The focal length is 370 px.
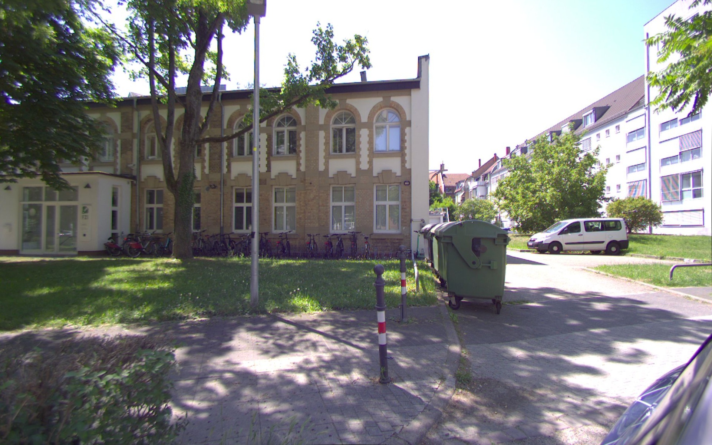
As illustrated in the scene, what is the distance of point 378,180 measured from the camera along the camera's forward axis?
16963 millimetres

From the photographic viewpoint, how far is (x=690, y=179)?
31.0 metres

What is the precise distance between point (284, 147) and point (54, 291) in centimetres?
1224

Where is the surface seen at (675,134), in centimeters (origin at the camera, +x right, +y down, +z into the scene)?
(2803, -701, 3184)

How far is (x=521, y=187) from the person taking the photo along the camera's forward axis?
27.3 meters

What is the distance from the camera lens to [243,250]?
16.4 metres

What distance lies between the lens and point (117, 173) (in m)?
19.2

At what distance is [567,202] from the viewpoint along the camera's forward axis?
27.2 metres

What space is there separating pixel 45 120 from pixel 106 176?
4.84 meters

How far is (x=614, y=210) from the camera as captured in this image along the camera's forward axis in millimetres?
31769

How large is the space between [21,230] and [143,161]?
20.9 ft

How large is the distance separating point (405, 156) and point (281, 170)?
5968 mm

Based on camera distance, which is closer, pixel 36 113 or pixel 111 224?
pixel 36 113

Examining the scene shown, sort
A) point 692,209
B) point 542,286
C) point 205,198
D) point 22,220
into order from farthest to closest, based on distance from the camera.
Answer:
point 692,209
point 22,220
point 205,198
point 542,286

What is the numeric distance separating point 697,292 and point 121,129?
22983 mm

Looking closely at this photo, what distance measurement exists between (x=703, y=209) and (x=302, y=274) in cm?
3574

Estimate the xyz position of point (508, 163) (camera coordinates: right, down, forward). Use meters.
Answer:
(12.92, -4.31, 30.13)

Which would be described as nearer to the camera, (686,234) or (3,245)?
(3,245)

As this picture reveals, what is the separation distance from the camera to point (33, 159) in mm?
11205

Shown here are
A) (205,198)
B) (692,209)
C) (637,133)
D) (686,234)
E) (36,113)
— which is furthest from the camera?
(637,133)

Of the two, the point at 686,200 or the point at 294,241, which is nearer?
the point at 294,241

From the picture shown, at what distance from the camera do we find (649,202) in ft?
99.1

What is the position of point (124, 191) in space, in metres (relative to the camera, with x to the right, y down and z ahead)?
(-11.47, -1.29, 18.60)
